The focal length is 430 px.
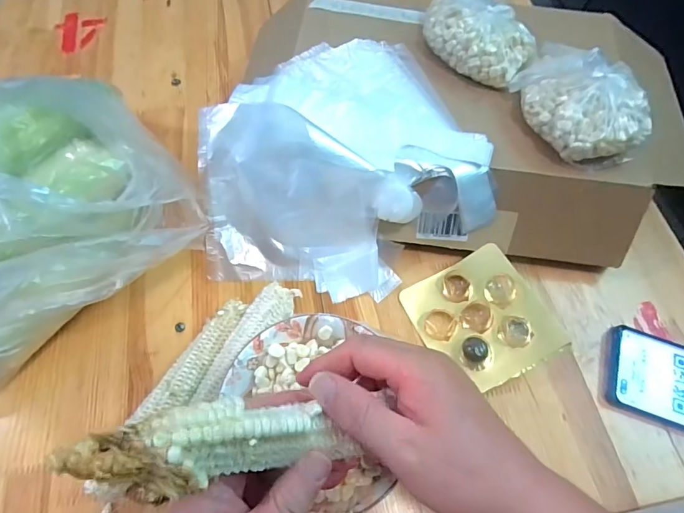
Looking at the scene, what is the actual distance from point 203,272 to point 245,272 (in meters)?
0.043

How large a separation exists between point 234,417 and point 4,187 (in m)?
0.229

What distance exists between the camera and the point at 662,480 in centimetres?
36.0

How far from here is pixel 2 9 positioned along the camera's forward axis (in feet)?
2.034

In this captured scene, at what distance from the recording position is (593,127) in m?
0.374

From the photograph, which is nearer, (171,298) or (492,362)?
(492,362)

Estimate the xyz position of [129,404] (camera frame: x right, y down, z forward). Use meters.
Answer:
(-0.188, 0.132, 0.381)

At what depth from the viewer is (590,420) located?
14.90 inches

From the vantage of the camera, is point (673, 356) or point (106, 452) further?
point (673, 356)

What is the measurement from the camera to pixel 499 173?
0.413 m

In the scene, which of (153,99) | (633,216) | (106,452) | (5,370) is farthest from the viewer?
(153,99)

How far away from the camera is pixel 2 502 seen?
34.3cm

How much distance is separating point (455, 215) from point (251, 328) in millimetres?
217

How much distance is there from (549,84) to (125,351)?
0.468 meters

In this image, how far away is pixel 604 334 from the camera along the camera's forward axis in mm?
413

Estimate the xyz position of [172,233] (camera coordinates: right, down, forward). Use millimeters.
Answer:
(-150, -20, 379)

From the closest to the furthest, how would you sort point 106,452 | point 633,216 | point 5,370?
point 106,452
point 5,370
point 633,216

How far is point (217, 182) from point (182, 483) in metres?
0.278

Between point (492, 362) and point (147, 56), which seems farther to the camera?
point (147, 56)

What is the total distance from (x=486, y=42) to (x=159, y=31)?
1.510ft

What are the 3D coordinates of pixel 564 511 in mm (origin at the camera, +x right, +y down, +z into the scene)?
(118, 135, 228)

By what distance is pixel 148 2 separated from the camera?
63.4cm

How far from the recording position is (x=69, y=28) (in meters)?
0.604
